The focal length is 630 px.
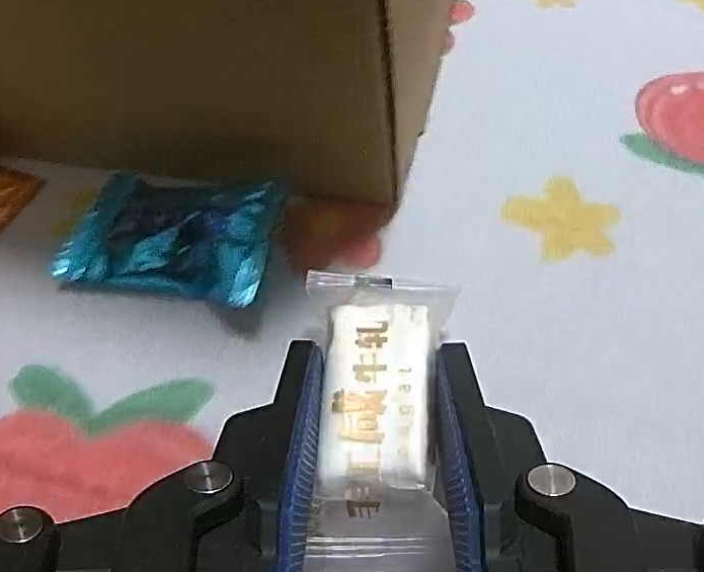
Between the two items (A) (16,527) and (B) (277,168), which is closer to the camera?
(A) (16,527)

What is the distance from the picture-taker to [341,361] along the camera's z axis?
119 mm

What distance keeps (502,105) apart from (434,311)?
0.097m

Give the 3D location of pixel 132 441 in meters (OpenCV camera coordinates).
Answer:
(-0.053, 0.039, 0.141)

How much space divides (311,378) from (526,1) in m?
0.192

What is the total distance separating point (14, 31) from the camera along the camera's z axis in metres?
0.146

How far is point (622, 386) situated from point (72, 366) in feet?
0.453

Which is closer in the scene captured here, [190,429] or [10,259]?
[190,429]

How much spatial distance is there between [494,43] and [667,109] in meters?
0.068

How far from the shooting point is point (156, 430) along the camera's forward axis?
14.2 centimetres

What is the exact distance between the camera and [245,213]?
155 mm

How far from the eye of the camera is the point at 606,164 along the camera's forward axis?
6.87 inches

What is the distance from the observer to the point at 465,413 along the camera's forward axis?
10.0cm

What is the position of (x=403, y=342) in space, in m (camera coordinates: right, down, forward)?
(0.010, 0.011, 0.121)

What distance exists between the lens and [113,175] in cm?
19.2

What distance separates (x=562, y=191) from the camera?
0.559 ft

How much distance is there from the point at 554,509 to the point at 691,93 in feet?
0.569

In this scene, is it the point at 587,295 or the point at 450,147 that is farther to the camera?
the point at 450,147

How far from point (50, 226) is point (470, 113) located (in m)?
0.141

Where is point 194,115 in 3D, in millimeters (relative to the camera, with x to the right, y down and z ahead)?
(-42, -45, 159)

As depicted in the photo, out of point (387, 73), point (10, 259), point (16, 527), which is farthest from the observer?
point (10, 259)

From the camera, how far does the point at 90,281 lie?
16.9cm

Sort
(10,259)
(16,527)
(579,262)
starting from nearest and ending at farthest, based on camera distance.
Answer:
(16,527)
(579,262)
(10,259)
